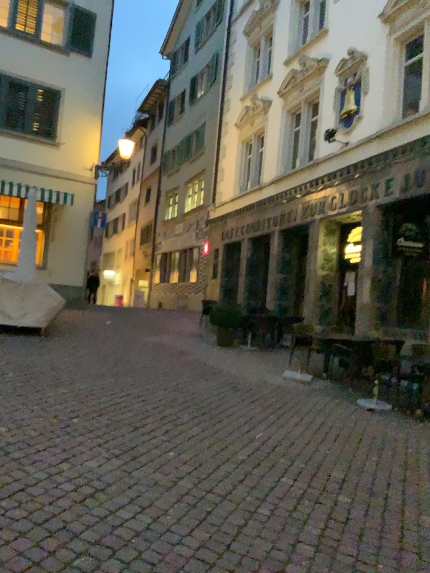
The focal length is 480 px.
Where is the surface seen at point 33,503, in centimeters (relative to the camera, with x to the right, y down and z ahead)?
(-99, 123, 261)

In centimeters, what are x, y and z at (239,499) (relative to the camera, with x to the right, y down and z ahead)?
(16, 141, 307)

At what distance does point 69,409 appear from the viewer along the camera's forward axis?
168 inches

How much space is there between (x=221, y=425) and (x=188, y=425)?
34 centimetres

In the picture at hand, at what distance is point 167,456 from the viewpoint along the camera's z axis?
11.8ft

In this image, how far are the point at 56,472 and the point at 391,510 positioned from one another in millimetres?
2267

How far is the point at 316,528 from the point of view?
2828mm

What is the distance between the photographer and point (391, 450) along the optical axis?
4.44 metres

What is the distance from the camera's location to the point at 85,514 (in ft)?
8.51

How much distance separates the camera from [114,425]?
4.08 m

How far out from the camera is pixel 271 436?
4.36 meters

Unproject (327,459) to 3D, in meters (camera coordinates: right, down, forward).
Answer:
(0.95, 1.50, 4.00)

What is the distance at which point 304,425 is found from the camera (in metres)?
4.77

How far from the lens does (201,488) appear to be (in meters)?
3.15
